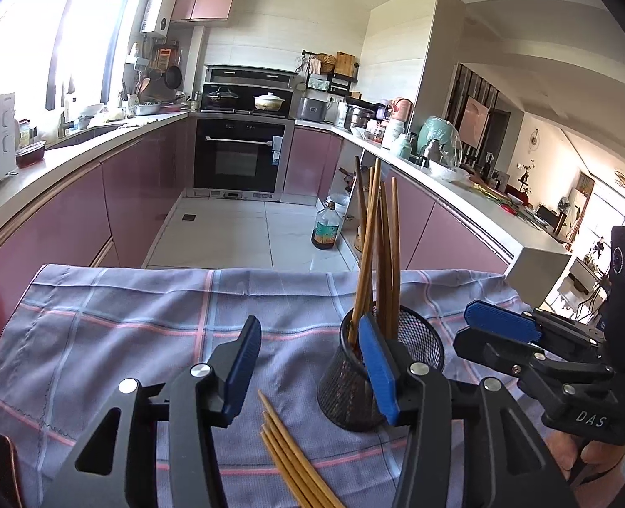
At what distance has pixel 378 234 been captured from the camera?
0.178 meters

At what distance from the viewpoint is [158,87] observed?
1.672 m

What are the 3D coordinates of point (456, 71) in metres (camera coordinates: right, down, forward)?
(1.968, -2.475, 2.398)

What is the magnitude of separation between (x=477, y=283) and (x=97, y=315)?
0.614 metres

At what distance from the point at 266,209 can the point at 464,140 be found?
3.000 meters

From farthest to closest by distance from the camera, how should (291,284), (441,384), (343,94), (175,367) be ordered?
(343,94) → (291,284) → (175,367) → (441,384)

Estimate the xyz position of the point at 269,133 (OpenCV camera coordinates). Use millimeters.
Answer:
(-355, -1010, 1966)

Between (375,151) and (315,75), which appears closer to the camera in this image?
(375,151)

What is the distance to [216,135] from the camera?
1.871 metres

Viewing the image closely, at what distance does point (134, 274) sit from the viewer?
276 millimetres

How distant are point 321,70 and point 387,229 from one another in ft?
8.757

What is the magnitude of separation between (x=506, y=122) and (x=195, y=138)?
4.564 m

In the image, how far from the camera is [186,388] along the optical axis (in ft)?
0.225

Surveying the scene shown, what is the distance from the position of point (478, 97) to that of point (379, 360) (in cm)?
421.3

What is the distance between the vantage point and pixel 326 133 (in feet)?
6.693

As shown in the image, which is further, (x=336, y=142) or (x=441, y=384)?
(x=336, y=142)

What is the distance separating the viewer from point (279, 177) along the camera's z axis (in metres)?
2.218

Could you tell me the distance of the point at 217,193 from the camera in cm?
217.5

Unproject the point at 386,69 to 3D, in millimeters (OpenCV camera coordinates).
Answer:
(635, -1568, 1693)

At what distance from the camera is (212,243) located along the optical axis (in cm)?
162.0

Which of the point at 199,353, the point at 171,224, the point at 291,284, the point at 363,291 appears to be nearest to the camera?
the point at 363,291

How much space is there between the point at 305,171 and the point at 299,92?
2.958 feet

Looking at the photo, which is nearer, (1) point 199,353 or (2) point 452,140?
(1) point 199,353
